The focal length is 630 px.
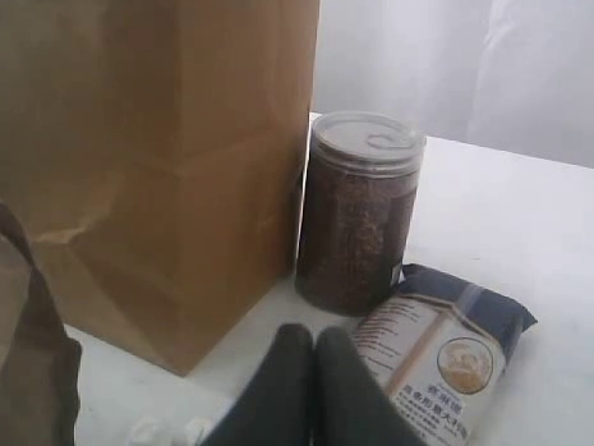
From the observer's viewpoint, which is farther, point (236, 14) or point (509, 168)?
point (509, 168)

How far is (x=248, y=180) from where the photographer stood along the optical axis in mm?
368

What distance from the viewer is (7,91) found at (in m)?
0.325

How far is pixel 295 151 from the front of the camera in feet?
1.372

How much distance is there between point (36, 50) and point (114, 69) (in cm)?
4.8

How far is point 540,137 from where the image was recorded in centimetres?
75.1

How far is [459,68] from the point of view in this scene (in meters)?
0.751

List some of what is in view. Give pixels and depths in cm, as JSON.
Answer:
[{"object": "dark tin", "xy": [358, 214], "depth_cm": 39.4}]

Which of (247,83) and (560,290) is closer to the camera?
(247,83)

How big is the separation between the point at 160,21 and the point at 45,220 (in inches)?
6.20

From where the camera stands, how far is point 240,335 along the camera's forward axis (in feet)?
1.333

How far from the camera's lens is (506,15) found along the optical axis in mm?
704

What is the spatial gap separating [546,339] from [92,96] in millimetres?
323

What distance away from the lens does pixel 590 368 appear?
401 mm

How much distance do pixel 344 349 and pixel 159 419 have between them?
258mm

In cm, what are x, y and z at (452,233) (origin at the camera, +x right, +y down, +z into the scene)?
(13.5, 0.9, 54.2)

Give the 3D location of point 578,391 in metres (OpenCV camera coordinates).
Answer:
(0.170, 0.102, 0.383)
